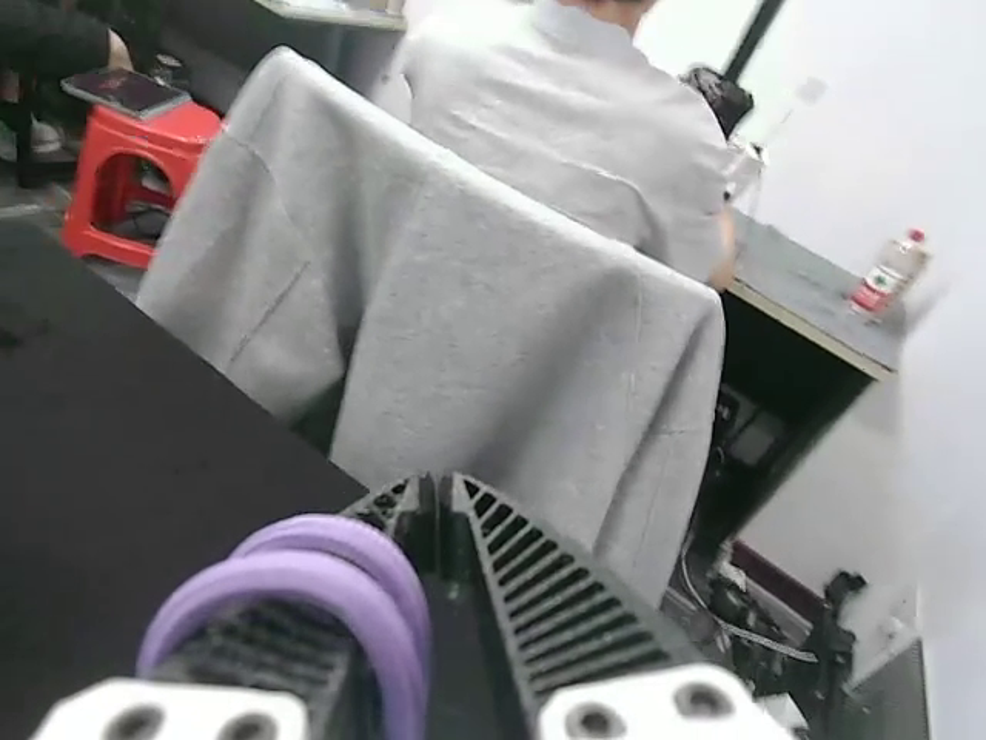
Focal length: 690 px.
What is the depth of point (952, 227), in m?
1.60
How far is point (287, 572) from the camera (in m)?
0.09
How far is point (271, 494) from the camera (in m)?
0.50
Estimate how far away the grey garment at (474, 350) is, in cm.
64.2
